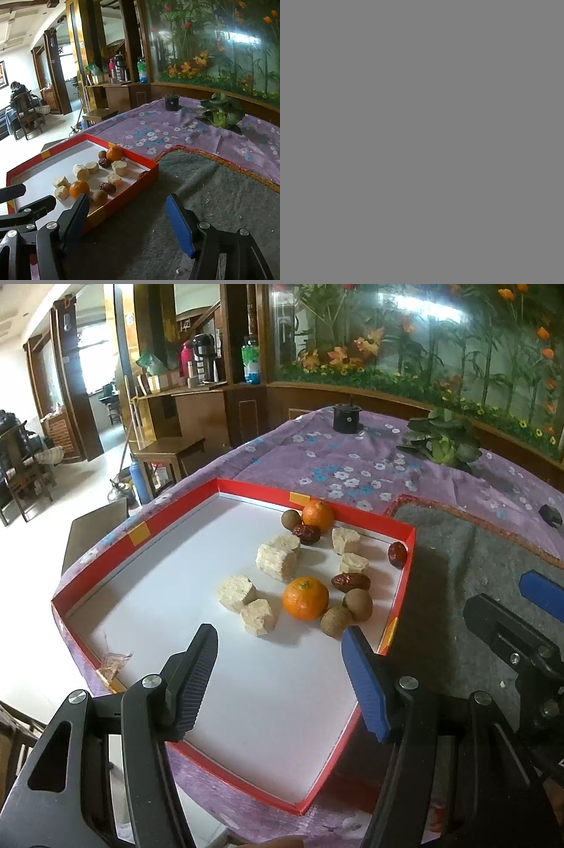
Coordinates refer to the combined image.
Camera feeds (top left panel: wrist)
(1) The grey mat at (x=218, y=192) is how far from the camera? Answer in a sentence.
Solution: The scene depth at the grey mat at (x=218, y=192) is 21.4 centimeters.
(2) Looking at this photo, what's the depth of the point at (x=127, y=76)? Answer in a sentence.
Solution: The point at (x=127, y=76) lies at roughly 174.1 centimeters from the camera.
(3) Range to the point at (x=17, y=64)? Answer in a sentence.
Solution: The point at (x=17, y=64) appears at a camera distance of 289.3 centimeters.
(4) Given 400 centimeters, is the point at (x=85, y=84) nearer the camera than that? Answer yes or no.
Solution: yes
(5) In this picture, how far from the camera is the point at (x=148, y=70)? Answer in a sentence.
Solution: The z-distance from the camera to the point at (x=148, y=70) is 148.0 centimeters.
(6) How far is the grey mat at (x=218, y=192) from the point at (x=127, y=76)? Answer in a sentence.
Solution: Measured point to point, the grey mat at (x=218, y=192) and the point at (x=127, y=76) are 179.8 centimeters apart.
